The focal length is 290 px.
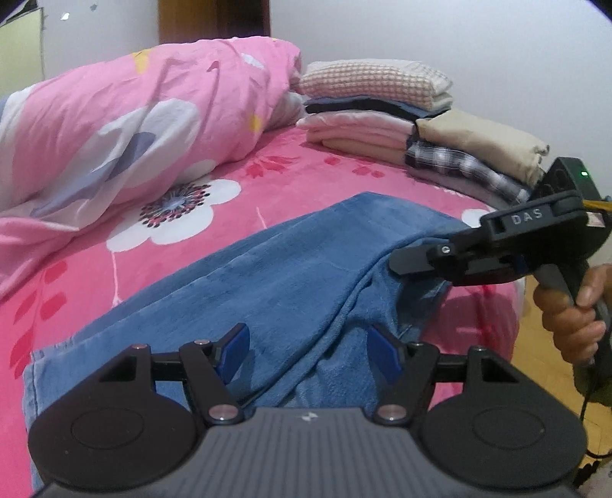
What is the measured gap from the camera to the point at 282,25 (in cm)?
157.6

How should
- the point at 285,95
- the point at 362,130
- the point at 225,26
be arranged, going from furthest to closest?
the point at 225,26 > the point at 285,95 > the point at 362,130

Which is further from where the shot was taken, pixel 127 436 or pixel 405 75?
pixel 405 75

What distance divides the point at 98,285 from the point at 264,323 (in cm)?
24.6

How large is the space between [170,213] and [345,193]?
27.8 cm

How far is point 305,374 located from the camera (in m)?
0.166

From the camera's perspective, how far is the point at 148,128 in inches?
14.24

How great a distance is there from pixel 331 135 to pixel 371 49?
119.4 centimetres

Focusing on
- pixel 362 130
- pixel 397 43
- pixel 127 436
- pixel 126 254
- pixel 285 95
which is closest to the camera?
pixel 127 436

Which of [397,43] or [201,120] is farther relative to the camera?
[397,43]

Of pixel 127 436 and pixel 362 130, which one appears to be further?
pixel 362 130

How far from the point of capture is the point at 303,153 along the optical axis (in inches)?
24.63

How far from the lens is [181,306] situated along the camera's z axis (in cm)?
21.7

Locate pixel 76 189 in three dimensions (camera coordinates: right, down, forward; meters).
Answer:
(-0.346, -0.109, 0.314)

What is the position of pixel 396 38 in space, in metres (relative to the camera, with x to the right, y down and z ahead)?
(0.488, -1.225, 1.155)

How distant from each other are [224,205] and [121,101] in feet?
0.821

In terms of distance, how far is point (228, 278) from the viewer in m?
0.246

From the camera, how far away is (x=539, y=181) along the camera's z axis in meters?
0.326

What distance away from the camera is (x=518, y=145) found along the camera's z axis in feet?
1.147

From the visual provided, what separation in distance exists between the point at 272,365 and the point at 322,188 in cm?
34.3

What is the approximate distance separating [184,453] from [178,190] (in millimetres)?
510

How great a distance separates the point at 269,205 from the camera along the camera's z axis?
409mm

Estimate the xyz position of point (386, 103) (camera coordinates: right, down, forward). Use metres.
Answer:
(0.155, -0.313, 0.485)
